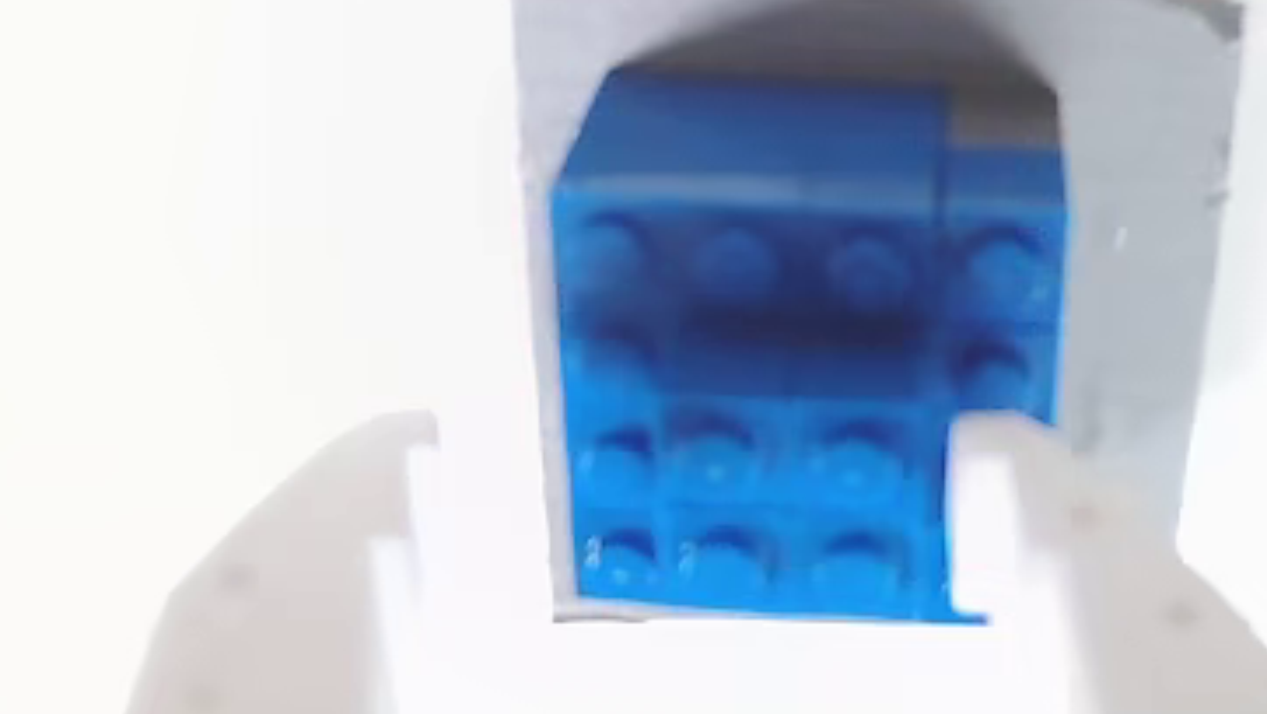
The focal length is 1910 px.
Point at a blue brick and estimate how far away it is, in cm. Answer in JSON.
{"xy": [806, 274], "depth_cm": 13.0}
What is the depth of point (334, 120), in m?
0.157
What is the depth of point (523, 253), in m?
0.158
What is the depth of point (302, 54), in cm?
15.5
